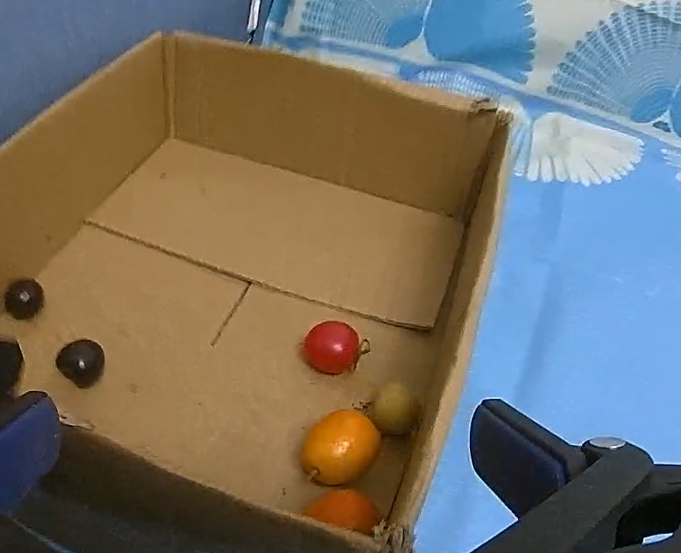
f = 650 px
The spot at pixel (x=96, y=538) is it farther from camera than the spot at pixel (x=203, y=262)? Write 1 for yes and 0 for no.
0
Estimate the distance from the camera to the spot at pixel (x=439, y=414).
25.0 centimeters
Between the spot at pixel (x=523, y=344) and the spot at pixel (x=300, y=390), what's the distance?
17.5 centimeters
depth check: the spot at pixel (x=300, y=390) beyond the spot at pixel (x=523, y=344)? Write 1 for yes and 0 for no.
0
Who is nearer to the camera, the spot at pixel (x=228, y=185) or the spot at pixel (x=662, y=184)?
the spot at pixel (x=228, y=185)
